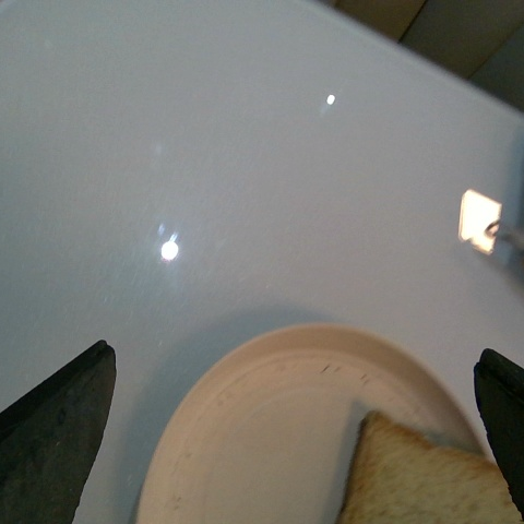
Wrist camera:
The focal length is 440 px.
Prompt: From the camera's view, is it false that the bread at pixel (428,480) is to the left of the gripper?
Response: yes

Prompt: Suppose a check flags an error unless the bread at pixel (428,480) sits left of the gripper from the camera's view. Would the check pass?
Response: no

